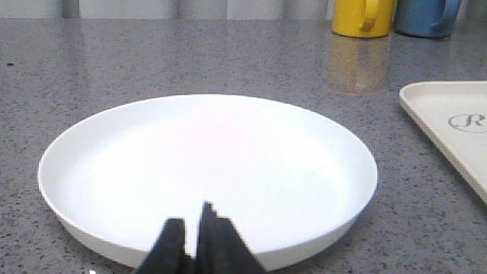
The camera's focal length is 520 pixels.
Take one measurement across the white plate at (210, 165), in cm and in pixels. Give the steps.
Real size ≈ 17.2 cm
Edge pixels: (37, 176), (376, 186)
Size in pixels = √((376 − 37)² + (186 − 176)²) = 339 px
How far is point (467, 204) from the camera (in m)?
0.282
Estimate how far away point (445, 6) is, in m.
0.575
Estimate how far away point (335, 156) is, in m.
0.310
